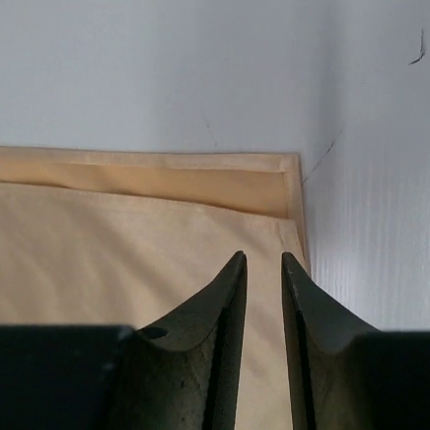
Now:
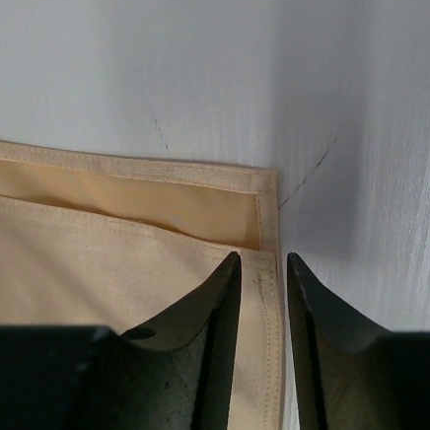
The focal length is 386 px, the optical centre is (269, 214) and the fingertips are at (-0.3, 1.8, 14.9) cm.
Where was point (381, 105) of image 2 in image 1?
[371, 106]
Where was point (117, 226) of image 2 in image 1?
[176, 207]
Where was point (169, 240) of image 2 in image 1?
[216, 214]
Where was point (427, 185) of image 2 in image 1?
[412, 175]
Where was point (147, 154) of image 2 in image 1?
[199, 149]
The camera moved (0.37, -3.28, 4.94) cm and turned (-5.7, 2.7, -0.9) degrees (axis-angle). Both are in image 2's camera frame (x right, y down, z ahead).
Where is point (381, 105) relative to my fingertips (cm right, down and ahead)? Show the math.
Same point in image 1: (371, 106)
Lens distortion: small
With the camera's turn undone = (371, 106) rotated by (5.7, -2.7, 0.9) degrees = (357, 66)
Disparity in y = 66 − 105 = -39 px
Pixels from centre = 66 − 214 = -148 px
Depth = (focal length × move down − pixels from centre × move ahead) / disparity = (386 × (-3.28) − (-148) × 4.94) / (-39) = (-1266.08 − (-731.12)) / (-39) = -534.96 / (-39) = 13.7 cm
Right of the camera = (x − centre x) × depth / focal length = (381 − 269) × 13.7 / 386 = 4.0 cm
Down from the camera = (y − centre y) × depth / focal length = (105 − 214) × 13.7 / 386 = -3.9 cm
Offset = (right, down, depth) − fingertips = (4.0, -3.9, 13.7) − (-0.3, 1.8, 14.9) = (4.3, -5.7, -1.2) cm
Would closing now pinch that exact spot? no
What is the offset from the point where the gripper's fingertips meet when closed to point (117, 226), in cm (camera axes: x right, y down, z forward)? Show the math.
Same point in image 1: (176, 207)
Lens distortion: small
With the camera's turn undone = (176, 207) rotated by (5.7, -2.7, 0.9) degrees = (156, 166)
Disparity in y = 166 − 226 = -60 px
Pixels from centre = 166 − 214 = -48 px
Depth = (focal length × move down − pixels from centre × move ahead) / disparity = (386 × (-3.28) − (-48) × 4.94) / (-60) = (-1266.08 − (-237.12)) / (-60) = -1028.96 / (-60) = 17.1 cm
Right of the camera = (x − centre x) × depth / focal length = (117 − 269) × 17.1 / 386 = -6.7 cm
Down from the camera = (y − centre y) × depth / focal length = (226 − 214) × 17.1 / 386 = 0.5 cm
Offset = (right, down, depth) − fingertips = (-6.7, 0.5, 17.1) − (-0.3, 1.8, 14.9) = (-6.4, -1.3, 2.2) cm
Would closing now pinch that exact spot? no
